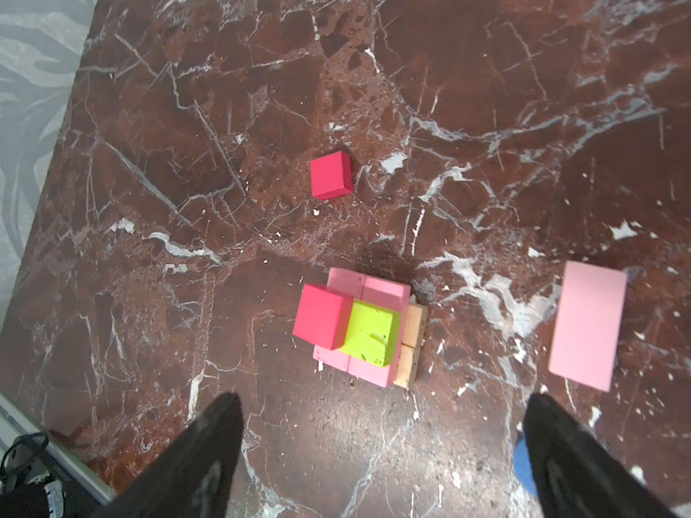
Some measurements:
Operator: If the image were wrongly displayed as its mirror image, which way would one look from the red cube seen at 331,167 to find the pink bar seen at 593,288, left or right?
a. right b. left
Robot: b
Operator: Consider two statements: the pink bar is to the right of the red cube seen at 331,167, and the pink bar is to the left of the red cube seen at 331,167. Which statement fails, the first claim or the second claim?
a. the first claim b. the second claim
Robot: b
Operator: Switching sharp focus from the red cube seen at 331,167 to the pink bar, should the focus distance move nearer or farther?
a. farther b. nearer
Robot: b
